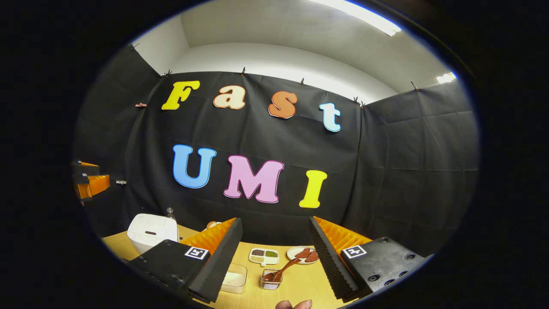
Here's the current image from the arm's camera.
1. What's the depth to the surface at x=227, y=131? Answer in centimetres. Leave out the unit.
87.1
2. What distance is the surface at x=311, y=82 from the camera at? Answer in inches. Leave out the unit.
45.9
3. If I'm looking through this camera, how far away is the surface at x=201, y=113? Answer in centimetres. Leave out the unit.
83.6
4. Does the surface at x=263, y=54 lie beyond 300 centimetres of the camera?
no
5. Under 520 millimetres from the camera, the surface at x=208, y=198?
no
